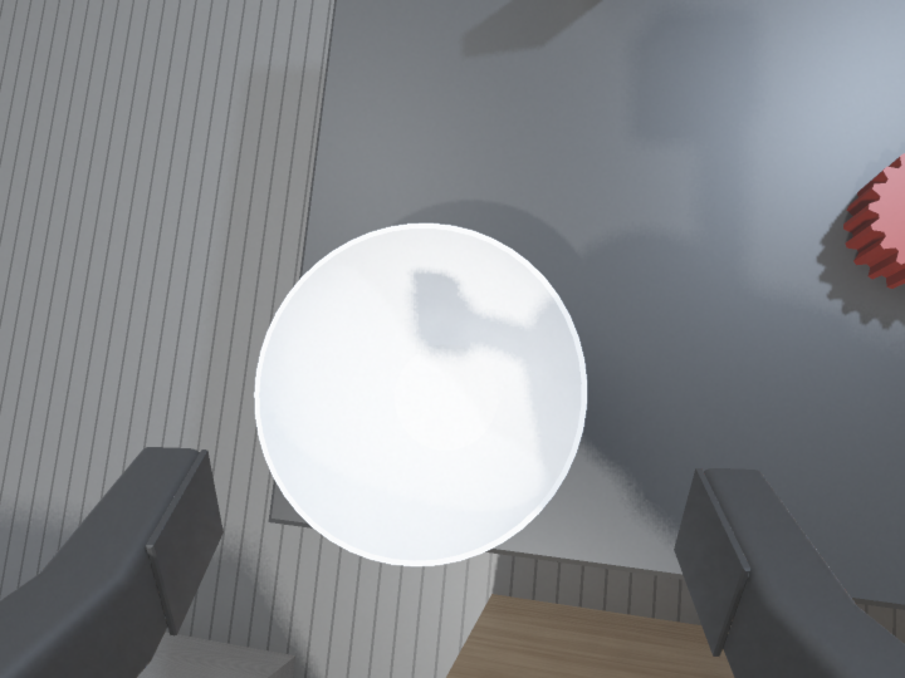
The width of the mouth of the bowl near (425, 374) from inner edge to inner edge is 96 mm.
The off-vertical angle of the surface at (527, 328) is 34 degrees.
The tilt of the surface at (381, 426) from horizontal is 46 degrees.
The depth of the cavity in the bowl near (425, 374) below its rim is 46 mm.
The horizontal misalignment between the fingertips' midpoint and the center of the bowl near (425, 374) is 35 mm.
